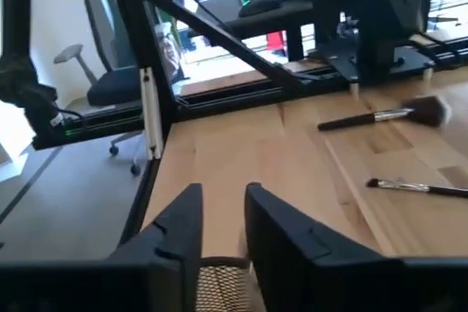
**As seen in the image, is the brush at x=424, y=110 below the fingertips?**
no

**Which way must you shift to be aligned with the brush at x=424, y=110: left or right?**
right

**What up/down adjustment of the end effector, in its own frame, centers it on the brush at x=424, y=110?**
1.6 inches down

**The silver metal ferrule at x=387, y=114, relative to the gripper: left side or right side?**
right

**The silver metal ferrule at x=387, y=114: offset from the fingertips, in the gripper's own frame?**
9.4 inches to the right, then 2.0 inches down, then 11.8 inches forward

